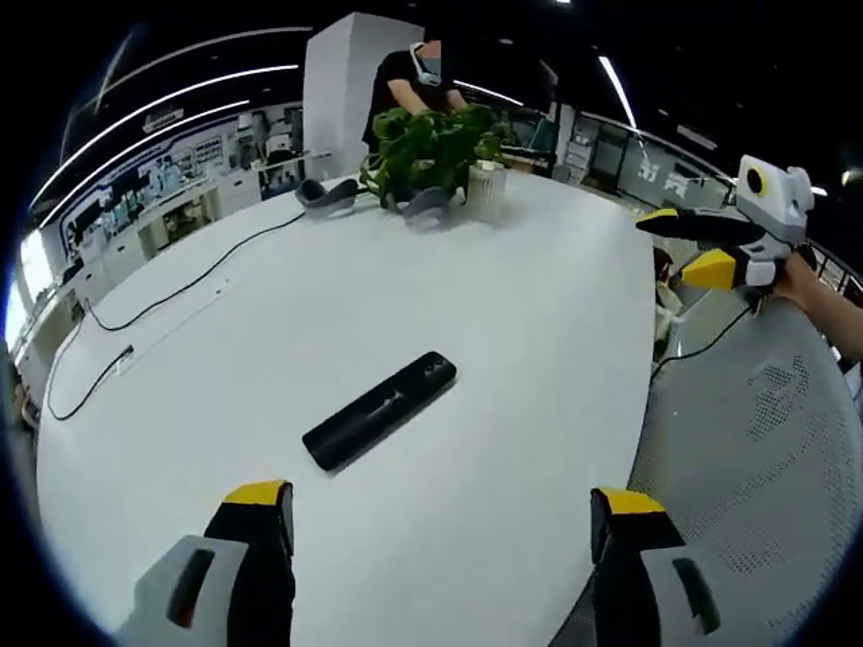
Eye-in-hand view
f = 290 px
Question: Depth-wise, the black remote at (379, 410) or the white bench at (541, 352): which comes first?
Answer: The black remote

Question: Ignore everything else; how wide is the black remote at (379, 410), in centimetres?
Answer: 4.0 cm

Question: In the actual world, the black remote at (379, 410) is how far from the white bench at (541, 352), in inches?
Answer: 7.3 in

